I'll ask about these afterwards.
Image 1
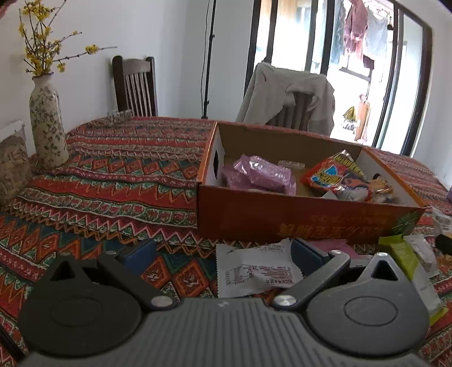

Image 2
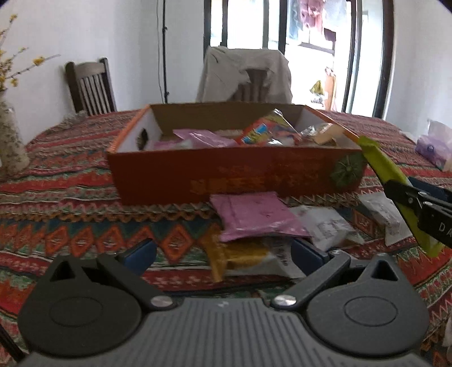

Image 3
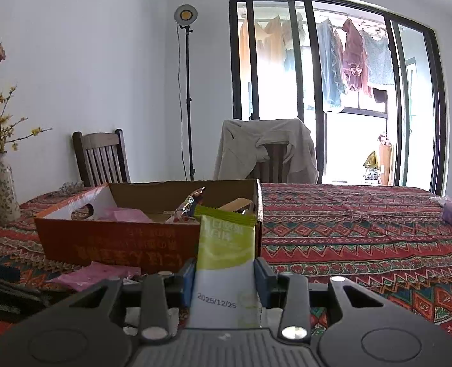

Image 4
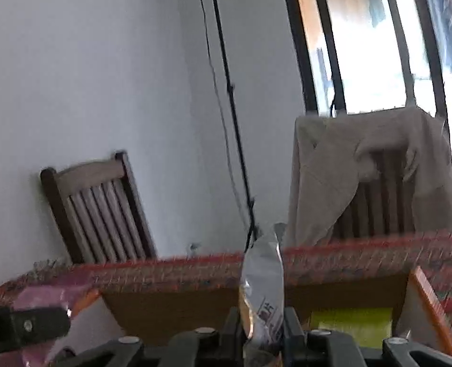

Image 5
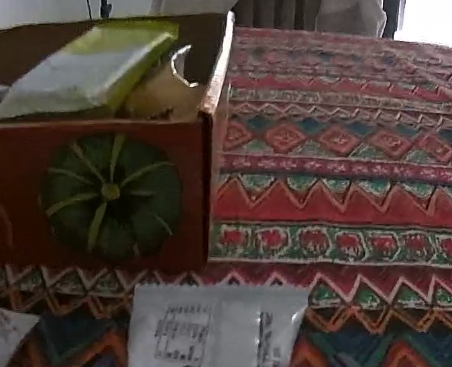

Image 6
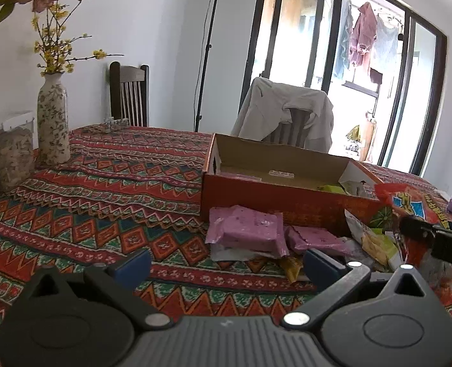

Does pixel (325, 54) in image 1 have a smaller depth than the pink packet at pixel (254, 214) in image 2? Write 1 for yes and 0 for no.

0

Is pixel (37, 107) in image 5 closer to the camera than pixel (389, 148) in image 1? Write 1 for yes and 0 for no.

1

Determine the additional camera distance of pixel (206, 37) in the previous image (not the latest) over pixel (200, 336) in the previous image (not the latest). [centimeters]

22.2cm

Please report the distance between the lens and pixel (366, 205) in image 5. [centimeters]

26.1cm

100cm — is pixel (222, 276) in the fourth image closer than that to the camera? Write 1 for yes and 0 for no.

1

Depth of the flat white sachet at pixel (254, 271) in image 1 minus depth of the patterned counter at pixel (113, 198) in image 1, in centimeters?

-9.3cm

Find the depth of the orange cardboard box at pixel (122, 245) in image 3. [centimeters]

25.2cm

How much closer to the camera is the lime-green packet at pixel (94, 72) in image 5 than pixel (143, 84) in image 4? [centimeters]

121.7cm

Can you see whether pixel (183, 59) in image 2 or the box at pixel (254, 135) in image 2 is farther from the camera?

Pixel (183, 59) in image 2

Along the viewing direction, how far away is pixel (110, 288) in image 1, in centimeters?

5.9cm

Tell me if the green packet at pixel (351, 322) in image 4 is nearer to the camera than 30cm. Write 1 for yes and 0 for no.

1

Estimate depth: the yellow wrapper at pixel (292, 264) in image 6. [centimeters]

24.2cm

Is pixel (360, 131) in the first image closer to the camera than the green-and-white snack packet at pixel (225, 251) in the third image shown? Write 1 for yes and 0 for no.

0

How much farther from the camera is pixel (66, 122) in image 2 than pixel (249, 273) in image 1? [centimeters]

32.9cm

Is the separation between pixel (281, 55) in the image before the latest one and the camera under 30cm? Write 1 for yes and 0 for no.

0

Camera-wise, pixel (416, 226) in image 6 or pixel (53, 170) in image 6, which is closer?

Pixel (416, 226) in image 6

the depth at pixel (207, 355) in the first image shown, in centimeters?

3.8cm

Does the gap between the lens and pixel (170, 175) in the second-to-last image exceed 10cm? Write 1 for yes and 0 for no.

1

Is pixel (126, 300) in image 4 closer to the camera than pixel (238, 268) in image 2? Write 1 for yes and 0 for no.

0

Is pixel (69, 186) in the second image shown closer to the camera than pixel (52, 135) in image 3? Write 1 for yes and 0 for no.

1

